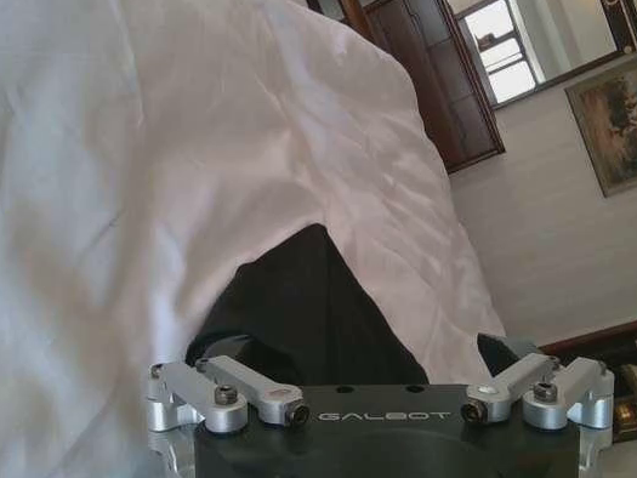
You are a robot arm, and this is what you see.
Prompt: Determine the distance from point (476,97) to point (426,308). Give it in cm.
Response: My estimate is 250.7 centimetres.

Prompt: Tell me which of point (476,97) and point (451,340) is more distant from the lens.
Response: It's point (476,97).

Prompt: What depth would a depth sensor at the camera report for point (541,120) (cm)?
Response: Around 318.2 centimetres.

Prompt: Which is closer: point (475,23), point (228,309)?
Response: Point (228,309), it seems.

